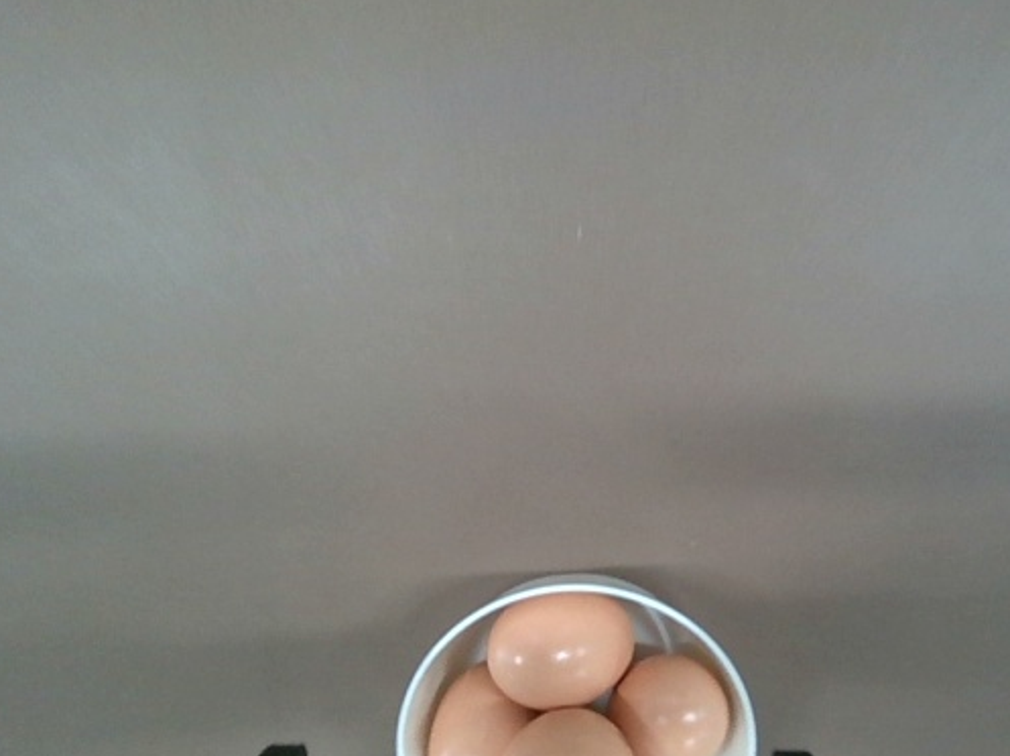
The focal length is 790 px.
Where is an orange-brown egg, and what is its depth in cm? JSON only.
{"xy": [667, 710], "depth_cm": 27.4}
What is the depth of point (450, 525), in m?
0.29
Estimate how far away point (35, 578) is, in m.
0.29
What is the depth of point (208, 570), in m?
0.29
